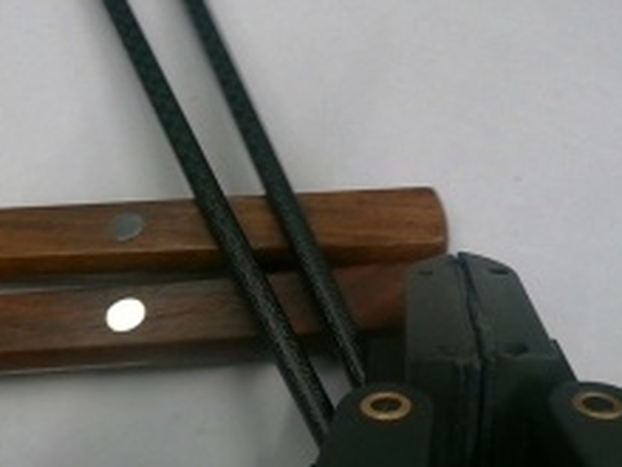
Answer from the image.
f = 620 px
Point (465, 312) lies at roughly 3.3 in from the camera.
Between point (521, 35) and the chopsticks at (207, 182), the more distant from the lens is point (521, 35).
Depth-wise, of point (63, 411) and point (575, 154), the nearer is point (63, 411).
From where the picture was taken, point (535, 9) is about 6.6 in away.
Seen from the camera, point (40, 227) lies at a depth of 4.7 in.
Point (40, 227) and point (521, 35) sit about 4.9 in from each other.
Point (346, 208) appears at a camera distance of 4.7 in.
